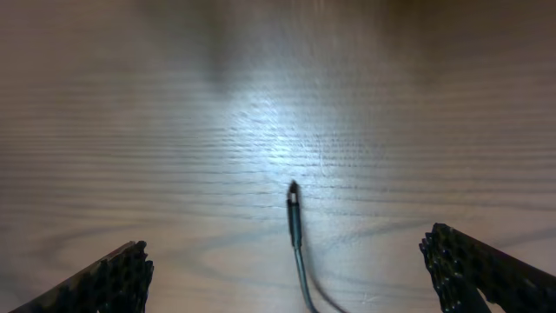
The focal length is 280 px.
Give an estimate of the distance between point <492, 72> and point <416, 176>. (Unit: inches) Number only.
2.5

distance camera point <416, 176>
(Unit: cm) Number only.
16.0

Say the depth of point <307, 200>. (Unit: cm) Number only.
17.5

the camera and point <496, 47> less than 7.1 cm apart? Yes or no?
No.

